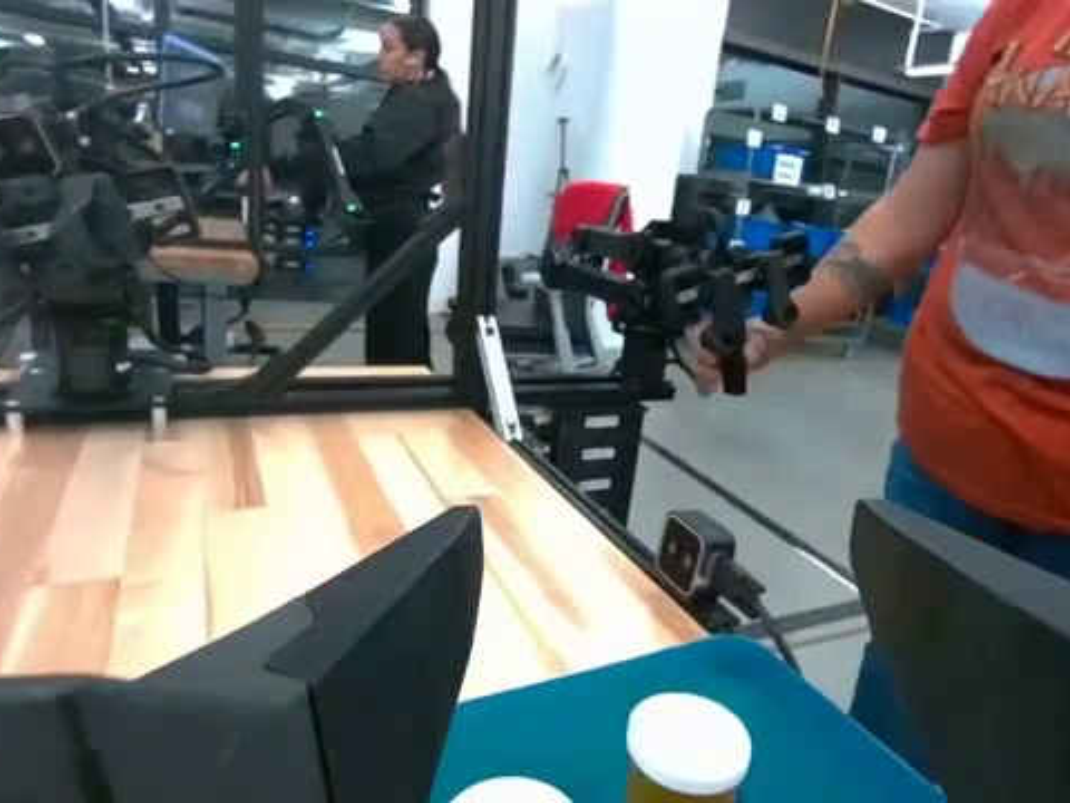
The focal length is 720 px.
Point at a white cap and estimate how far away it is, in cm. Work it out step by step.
Pixel: (687, 739)
Opposite edges: (627, 745), (750, 745)
Size in pixels = 750 - 627 = 123 px
Physical size ≈ 4.6 cm
Depth = focal length × physical size / size in pixels = 720 × 4.6 / 123 = 26.9 cm
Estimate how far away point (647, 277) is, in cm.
94.1
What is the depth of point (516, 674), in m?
0.395
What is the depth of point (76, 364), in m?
0.648
